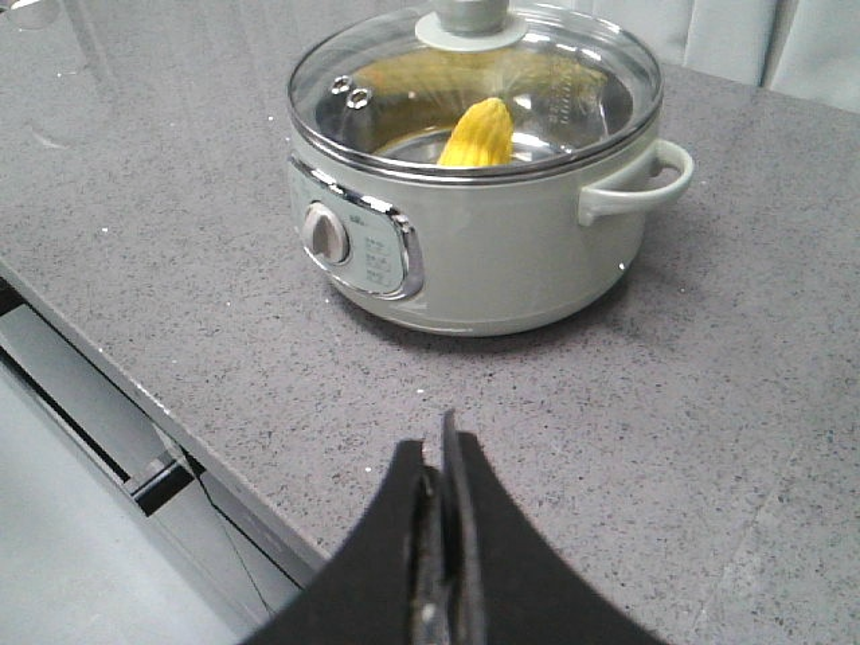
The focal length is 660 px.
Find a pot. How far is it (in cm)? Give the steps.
Pixel: (503, 247)
Edges: (290, 172), (693, 161)
Size in pixels = √((693 − 290)² + (172 − 161)²) = 403 px
Physical size ≈ 23.5 cm
Distance = focal length × physical size ÷ size in pixels = 660 × 23.5 ÷ 403 = 38.5 cm
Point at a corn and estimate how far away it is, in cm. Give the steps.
Pixel: (479, 141)
Edges: (453, 131), (512, 131)
Size in pixels = 512 − 453 = 59 px
Physical size ≈ 4.3 cm
Distance = focal length × physical size ÷ size in pixels = 660 × 4.3 ÷ 59 = 48.1 cm
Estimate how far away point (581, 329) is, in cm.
44.9
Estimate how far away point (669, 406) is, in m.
0.400
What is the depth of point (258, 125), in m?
0.686
